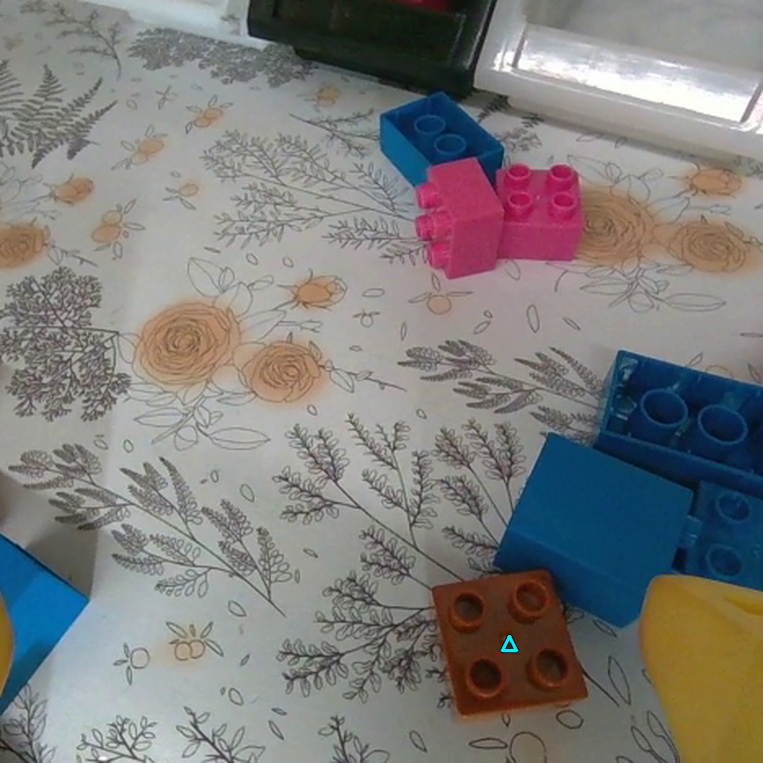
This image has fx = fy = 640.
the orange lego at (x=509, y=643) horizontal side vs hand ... Right.
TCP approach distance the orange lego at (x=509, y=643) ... 0.04 m.
